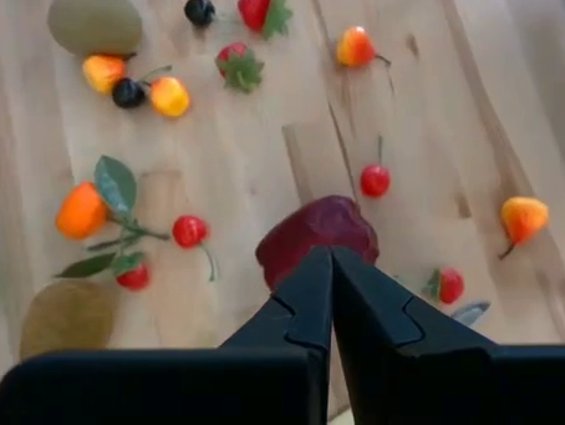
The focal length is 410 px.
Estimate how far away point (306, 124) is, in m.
0.338
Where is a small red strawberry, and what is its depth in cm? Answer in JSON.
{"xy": [239, 64], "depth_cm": 31.7}
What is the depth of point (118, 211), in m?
0.304
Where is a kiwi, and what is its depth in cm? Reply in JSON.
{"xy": [95, 21], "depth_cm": 31.2}
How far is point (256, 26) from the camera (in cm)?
34.2
